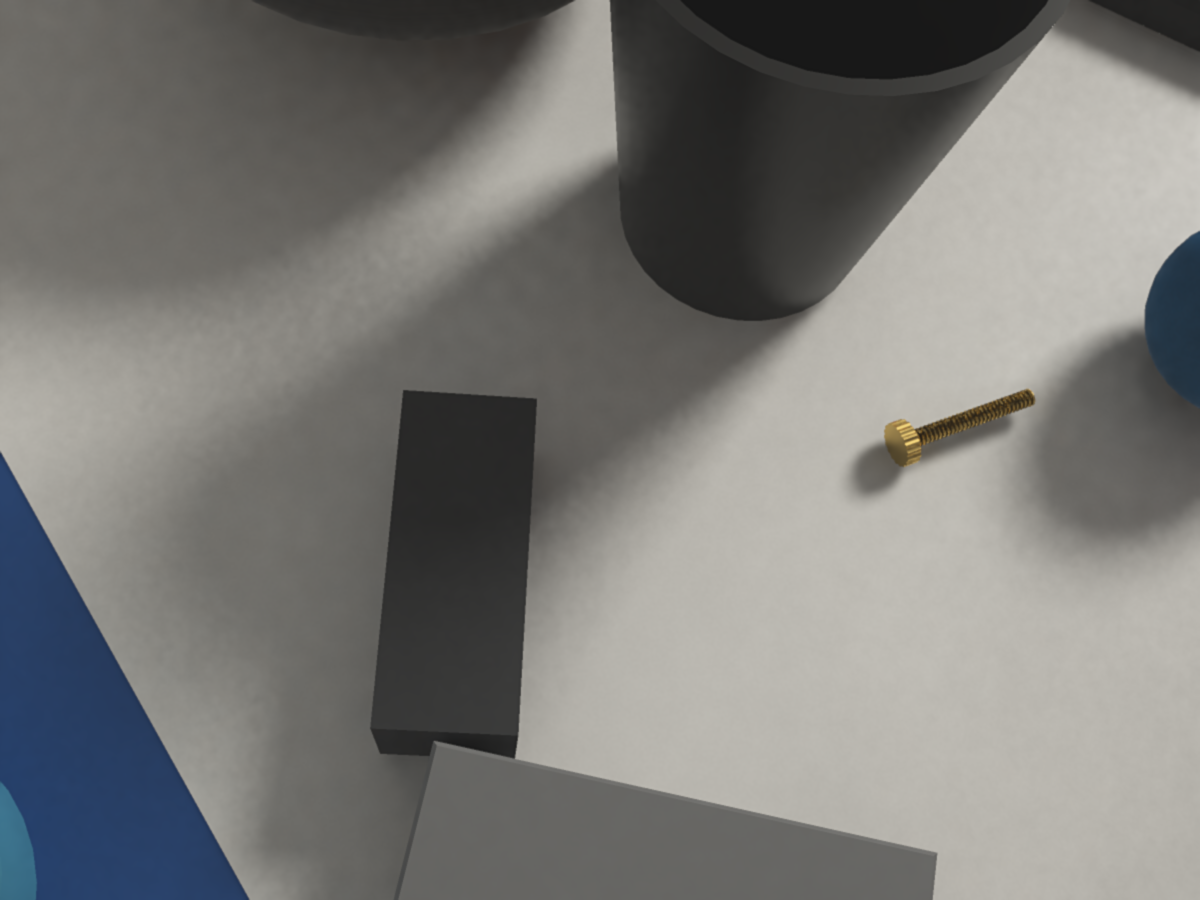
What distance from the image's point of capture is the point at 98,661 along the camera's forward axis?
0.256m

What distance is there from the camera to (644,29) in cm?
21.7

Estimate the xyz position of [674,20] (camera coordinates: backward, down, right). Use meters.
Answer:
(-0.205, -0.065, 0.011)

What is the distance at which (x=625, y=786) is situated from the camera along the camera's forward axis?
0.744ft

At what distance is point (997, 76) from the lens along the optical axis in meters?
0.210

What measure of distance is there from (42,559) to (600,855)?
12.4 centimetres

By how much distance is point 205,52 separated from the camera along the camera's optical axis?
12.18 inches

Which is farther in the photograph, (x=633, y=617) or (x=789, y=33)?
(x=789, y=33)

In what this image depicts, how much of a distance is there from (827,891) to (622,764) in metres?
0.049

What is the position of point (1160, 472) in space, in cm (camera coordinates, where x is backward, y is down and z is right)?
(-28.9, 0.5, 11.9)

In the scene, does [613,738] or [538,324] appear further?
[538,324]

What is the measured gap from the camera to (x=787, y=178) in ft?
0.755

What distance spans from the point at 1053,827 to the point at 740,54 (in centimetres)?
15.7

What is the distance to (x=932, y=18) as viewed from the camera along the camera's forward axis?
263mm

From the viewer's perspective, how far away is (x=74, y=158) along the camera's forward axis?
0.296m

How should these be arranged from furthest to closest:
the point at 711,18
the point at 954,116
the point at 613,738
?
the point at 711,18 > the point at 613,738 > the point at 954,116

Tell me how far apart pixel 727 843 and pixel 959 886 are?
0.056 metres
